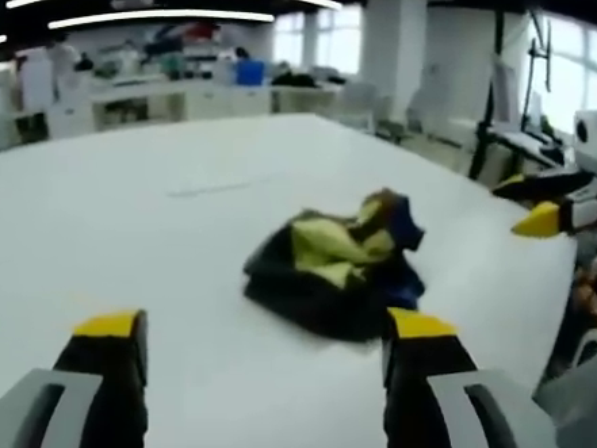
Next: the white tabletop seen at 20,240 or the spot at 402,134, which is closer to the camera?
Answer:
white tabletop seen at 20,240
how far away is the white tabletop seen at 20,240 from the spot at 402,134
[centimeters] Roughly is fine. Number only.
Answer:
372
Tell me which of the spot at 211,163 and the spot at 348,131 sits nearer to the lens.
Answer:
spot at 211,163
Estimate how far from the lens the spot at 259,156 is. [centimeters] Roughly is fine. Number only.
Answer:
70
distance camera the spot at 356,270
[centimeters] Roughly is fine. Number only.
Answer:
29
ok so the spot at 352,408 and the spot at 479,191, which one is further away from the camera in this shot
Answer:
spot at 479,191
